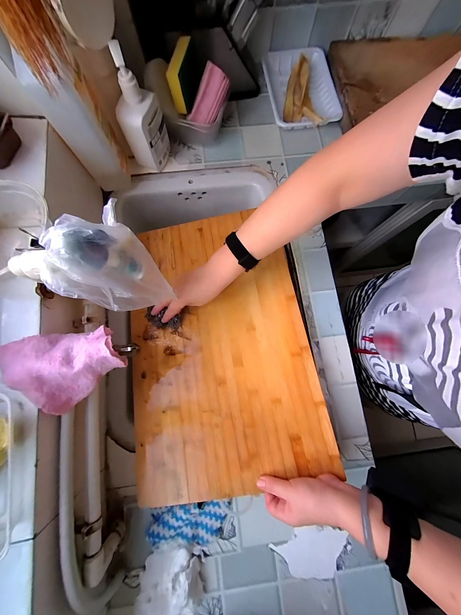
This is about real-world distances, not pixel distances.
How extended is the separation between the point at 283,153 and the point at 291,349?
1.599ft

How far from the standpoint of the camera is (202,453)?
0.365 metres

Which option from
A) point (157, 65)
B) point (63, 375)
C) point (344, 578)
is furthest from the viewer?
point (157, 65)

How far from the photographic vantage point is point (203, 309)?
432 millimetres

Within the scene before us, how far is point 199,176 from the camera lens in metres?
0.522

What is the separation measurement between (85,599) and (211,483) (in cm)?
19.8

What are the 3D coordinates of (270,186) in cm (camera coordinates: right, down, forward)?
(9.8, -29.9, 51.8)

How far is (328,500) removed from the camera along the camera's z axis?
0.949ft

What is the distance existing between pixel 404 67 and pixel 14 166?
917 mm

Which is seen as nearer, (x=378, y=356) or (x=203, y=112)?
(x=378, y=356)

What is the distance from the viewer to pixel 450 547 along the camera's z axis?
238 millimetres

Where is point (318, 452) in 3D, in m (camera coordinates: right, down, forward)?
(0.147, 0.242, 0.350)

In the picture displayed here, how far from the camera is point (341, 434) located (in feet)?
1.366

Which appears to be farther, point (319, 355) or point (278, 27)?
point (278, 27)

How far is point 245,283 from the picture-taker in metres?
0.443

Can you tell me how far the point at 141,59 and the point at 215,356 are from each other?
623 mm

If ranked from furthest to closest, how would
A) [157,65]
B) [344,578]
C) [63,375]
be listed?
[157,65]
[344,578]
[63,375]

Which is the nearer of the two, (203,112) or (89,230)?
(89,230)

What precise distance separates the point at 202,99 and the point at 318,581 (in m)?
0.968

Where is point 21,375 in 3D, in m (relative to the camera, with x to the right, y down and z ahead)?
(-0.265, 0.086, 0.266)

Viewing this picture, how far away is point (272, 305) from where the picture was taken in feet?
1.406

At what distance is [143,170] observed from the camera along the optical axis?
20.12 inches

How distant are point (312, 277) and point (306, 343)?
161mm
